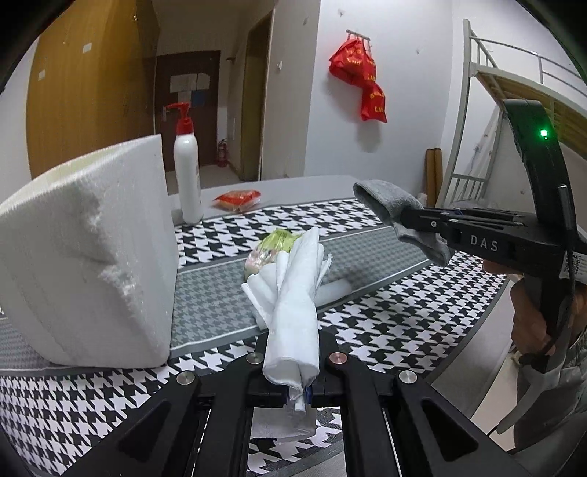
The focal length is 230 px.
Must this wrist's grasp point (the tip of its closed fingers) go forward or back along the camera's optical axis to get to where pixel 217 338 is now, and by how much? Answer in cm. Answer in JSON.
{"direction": "forward", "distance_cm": 5.7}

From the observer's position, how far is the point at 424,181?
78.40 inches

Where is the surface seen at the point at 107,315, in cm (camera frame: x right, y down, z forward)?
(-12.0, 3.8, 10.4)

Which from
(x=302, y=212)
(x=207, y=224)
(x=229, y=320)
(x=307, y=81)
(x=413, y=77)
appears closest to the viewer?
(x=229, y=320)

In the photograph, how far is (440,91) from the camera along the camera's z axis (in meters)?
1.403

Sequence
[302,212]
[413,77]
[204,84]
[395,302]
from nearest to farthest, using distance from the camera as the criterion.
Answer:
[395,302], [302,212], [413,77], [204,84]

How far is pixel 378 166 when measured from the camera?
162.2 cm

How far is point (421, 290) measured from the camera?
257 mm

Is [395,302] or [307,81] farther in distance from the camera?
[307,81]

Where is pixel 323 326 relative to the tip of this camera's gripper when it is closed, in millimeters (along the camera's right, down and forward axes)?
(27, 33, 79)

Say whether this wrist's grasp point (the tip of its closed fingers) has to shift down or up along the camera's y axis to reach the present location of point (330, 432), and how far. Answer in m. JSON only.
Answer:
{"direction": "down", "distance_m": 0.094}

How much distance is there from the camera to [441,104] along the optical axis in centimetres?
149.6

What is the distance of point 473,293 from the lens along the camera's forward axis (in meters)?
0.254

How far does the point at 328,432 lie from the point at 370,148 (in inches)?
68.44

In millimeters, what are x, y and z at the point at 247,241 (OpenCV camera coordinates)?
(-67, -19, 317)

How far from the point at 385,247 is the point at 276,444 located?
0.303 meters

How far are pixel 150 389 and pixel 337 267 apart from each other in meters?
0.248

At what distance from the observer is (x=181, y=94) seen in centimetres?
250.2

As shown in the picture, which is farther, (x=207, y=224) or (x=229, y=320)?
(x=207, y=224)

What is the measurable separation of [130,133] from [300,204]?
2.078m

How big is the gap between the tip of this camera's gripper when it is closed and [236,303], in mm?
112

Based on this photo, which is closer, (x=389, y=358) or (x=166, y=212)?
(x=389, y=358)

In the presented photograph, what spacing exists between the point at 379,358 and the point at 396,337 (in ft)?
0.107

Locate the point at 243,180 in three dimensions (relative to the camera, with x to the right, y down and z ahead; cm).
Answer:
(-68.2, -98.4, 279.3)

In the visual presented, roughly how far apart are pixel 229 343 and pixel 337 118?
1473 mm

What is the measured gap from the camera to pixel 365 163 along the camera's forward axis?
156.1 centimetres

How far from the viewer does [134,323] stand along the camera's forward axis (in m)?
0.116
